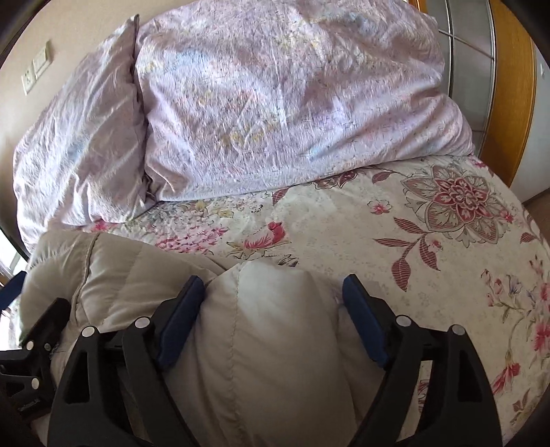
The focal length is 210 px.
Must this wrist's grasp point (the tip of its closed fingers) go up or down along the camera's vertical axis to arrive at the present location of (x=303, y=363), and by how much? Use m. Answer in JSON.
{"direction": "down", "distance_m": 0.027}

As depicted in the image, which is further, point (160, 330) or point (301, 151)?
point (301, 151)

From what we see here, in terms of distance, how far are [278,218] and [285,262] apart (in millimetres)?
56

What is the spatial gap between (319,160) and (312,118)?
0.178ft

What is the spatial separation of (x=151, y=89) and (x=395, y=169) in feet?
1.25

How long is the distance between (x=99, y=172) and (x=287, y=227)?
0.31 meters

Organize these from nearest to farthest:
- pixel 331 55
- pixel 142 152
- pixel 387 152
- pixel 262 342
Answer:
pixel 262 342 < pixel 331 55 < pixel 387 152 < pixel 142 152

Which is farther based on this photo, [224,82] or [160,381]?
[224,82]

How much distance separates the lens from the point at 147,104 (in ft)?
0.82

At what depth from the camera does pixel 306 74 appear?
20.0cm

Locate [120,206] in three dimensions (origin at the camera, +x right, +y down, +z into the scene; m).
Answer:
(-0.238, -0.027, 0.266)

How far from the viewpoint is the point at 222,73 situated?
0.21 m

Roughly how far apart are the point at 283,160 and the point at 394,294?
199 mm

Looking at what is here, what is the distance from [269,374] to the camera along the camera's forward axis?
0.251ft

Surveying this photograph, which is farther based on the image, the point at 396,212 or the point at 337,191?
the point at 337,191

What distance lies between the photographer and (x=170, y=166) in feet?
0.90

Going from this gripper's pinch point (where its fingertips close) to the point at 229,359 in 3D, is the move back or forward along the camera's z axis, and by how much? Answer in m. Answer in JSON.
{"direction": "back", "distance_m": 0.045}

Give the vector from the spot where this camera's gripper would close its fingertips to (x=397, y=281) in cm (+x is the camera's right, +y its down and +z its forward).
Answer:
(10.5, 1.3, 2.5)

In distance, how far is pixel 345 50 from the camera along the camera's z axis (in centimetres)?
18.4

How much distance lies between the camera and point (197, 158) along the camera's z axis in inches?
10.30

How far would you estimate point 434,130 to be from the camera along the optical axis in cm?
22.8

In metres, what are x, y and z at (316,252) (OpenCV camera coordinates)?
(0.039, 0.027, 0.192)

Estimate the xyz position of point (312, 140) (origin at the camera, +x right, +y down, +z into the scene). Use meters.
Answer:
(0.048, -0.103, 0.247)

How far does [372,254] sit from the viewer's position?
7.00 inches

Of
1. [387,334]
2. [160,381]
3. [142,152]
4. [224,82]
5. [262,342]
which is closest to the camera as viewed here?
[160,381]

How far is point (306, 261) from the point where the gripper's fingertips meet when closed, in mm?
64

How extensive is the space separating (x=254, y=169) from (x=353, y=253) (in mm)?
162
